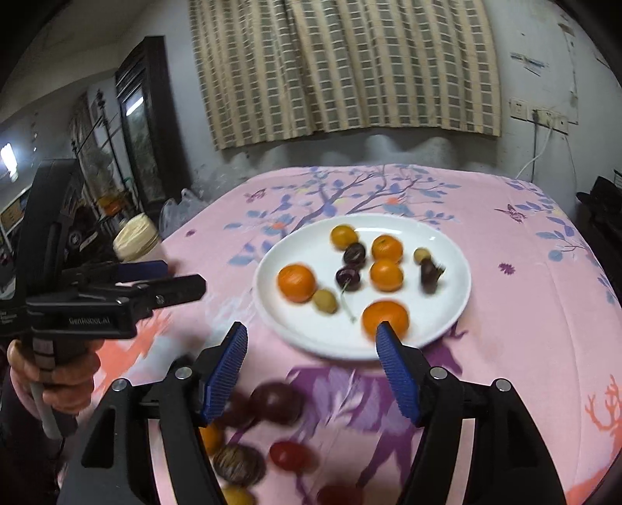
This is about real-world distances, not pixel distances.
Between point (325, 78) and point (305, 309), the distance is 883 millimetres.
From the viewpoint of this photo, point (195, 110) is 1144 millimetres away.
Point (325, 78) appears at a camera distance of 710 millimetres.
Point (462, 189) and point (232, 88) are 1110 millimetres apart.
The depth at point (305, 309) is 264 millimetres.
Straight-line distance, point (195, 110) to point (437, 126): 1366 millimetres.
